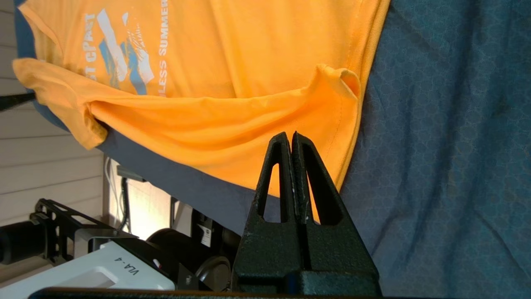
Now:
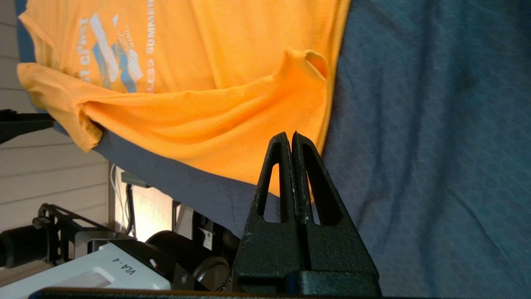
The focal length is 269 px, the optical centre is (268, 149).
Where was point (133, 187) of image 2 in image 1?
[129, 180]
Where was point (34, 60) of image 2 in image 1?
[33, 53]
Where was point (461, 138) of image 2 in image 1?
[491, 161]
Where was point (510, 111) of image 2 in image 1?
out of view
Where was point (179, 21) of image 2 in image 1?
[195, 24]
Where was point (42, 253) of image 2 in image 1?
[40, 249]
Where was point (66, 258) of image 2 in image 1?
[64, 254]
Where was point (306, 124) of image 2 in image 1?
[333, 141]
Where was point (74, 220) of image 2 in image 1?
[73, 216]
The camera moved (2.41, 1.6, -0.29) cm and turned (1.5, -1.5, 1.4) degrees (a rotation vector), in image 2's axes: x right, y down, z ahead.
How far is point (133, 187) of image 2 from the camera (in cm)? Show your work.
Match in image 1: (129, 180)
Lens distortion: small
Without the rotation = (129, 180) rotated by (-1.5, 1.5, -1.4) degrees = (138, 190)
Disparity in x = 138 − 133 = 5 px, too small to triangulate
Depth by eye ≈ 136.8 cm
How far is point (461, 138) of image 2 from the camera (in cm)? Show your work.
Match in image 1: (491, 161)
Lens distortion: small
Without the rotation = (491, 161) rotated by (-1.5, 1.5, -1.4) degrees = (504, 163)
Disparity in x = 504 − 461 = 43 px
Pixels from centre = 504 − 268 = 236 px
Depth = (focal length × move right − pixels from centre × move ahead) ÷ disparity = (269 × 2.41 − 236 × (-0.29)) ÷ 43 = (648.29 − (-68.44)) ÷ 43 = 716.73 ÷ 43 = 16.7 cm
